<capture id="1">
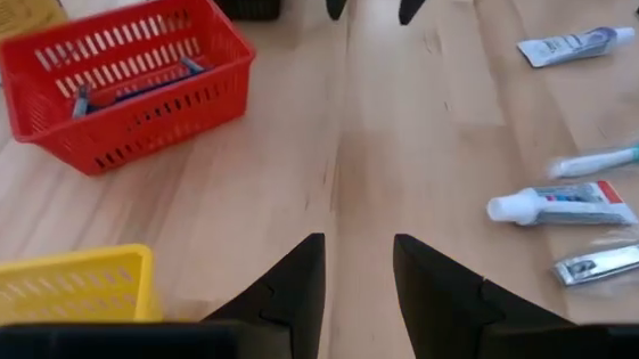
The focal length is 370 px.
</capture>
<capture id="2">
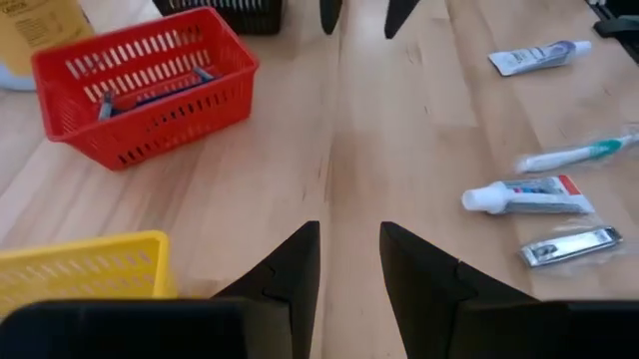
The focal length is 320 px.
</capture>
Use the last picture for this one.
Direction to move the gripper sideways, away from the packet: left.
